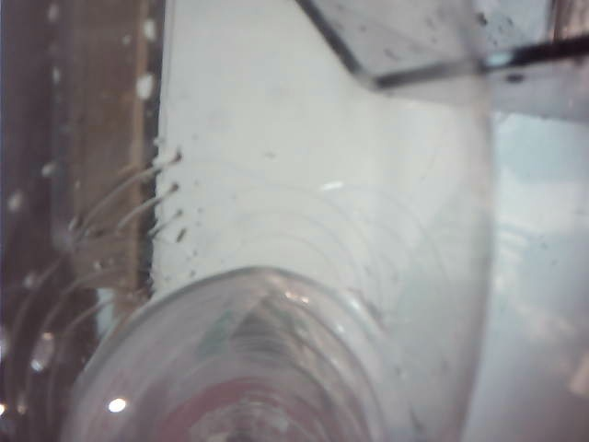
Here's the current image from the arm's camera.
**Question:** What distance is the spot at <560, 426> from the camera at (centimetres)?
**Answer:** 13.8

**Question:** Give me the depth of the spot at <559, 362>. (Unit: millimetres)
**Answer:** 138

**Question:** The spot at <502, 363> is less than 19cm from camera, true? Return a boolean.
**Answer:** true

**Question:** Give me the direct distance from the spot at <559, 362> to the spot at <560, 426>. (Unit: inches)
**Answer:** 0.8

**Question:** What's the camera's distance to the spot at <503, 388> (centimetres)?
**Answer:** 15.2

